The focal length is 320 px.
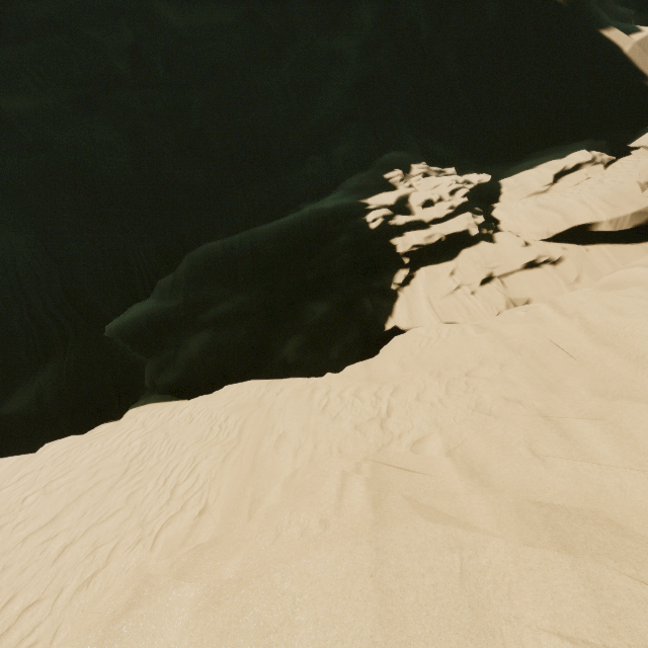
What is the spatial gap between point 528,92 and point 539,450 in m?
21.6

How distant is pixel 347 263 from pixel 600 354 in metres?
10.9

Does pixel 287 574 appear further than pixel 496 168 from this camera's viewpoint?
No

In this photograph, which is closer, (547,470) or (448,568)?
(448,568)

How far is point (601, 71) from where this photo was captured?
16391mm

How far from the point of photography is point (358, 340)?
1337 cm

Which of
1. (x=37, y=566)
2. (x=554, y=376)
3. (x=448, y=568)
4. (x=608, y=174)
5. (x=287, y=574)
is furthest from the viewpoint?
(x=608, y=174)

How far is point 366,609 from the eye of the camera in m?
1.86

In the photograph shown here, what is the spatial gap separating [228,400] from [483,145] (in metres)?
19.4

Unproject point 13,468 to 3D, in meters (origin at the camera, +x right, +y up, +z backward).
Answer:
(-8.80, -4.09, -9.19)

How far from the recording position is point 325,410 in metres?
5.81

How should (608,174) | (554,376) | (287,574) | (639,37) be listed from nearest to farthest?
(287,574)
(554,376)
(608,174)
(639,37)

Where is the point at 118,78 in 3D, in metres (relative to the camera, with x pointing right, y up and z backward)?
(-10.89, 13.04, -17.20)

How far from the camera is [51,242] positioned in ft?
61.4

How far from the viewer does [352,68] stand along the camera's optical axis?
18.5 m

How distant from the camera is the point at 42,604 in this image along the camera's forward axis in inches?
197

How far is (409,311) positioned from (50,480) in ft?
38.8

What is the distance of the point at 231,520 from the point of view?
5055 millimetres

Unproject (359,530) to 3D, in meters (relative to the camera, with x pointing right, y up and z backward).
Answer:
(0.26, -1.50, -2.35)

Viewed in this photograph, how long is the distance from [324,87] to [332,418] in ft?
64.9

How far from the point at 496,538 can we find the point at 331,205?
14394 millimetres

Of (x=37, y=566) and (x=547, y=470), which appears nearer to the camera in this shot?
(x=547, y=470)

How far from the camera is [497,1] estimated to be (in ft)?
54.4
